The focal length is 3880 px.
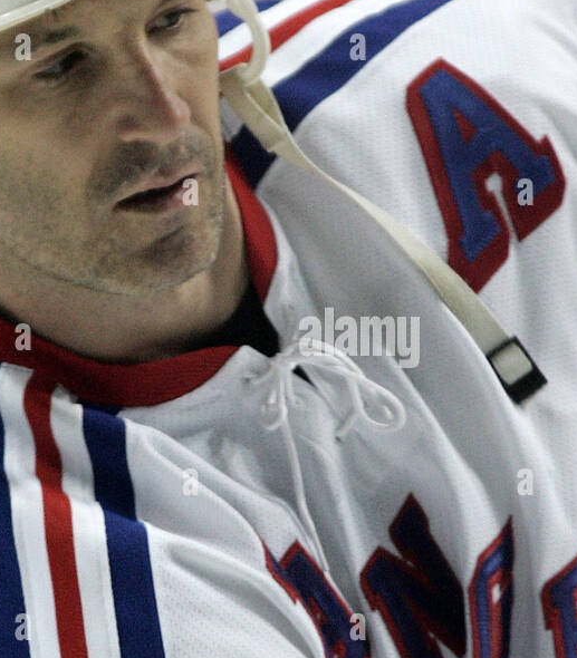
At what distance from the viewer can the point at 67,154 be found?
1799 millimetres

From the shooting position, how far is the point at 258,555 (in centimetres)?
185

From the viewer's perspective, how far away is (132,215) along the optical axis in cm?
179

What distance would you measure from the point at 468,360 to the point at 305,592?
0.17 metres

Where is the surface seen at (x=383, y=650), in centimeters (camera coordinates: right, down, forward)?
(5, 16, 195)

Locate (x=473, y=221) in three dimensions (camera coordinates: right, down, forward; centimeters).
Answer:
(10, -6, 206)

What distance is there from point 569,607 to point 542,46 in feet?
1.04

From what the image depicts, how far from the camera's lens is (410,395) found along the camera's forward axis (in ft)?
6.48

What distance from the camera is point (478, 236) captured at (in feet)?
6.74

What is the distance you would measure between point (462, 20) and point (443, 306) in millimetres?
225

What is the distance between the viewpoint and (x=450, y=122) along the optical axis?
208 cm

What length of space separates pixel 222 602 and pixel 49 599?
84 millimetres

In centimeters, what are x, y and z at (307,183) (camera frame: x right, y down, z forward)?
(1, -8, 201)

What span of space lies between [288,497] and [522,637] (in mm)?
187

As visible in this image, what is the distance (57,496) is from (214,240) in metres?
0.14

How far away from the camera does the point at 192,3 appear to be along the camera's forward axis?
1.85 metres

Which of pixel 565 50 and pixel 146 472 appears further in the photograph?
pixel 565 50

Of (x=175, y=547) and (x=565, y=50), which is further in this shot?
(x=565, y=50)

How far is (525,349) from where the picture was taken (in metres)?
2.04

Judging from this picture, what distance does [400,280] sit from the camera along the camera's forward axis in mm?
1998
